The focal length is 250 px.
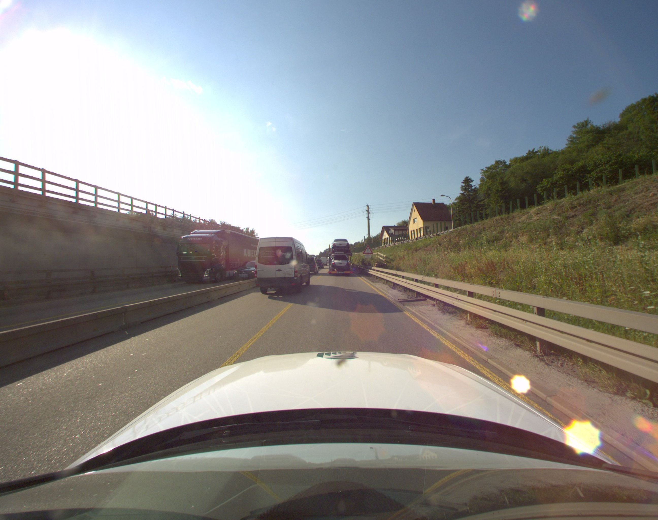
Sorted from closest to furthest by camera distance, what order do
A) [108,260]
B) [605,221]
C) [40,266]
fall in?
[605,221] → [40,266] → [108,260]

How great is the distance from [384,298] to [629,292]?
620 centimetres

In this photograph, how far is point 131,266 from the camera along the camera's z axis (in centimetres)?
1949

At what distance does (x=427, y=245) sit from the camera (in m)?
28.3

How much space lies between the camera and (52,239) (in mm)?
14196

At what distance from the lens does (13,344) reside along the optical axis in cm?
381

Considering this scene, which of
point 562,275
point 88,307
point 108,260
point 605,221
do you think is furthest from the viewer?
point 108,260

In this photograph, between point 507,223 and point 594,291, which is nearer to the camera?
point 594,291

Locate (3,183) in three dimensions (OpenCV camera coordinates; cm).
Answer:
(-1513, -340, 1127)

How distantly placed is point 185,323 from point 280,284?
452 cm

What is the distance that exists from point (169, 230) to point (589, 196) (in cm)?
3087

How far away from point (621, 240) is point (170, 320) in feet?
54.1

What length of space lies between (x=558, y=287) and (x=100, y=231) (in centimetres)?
2410

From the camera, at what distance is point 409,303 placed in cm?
888

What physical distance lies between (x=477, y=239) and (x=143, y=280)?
77.4 ft

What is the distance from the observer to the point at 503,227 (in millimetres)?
18101

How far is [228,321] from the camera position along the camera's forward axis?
252 inches

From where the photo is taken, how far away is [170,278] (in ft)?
62.6

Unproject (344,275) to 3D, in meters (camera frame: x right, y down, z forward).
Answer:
(1.03, 1.71, 24.47)

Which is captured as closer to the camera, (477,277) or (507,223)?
(477,277)

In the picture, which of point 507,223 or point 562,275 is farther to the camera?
point 507,223

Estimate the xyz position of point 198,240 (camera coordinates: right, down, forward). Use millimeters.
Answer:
(-9480, -1261, 17330)

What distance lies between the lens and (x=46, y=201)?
510 inches
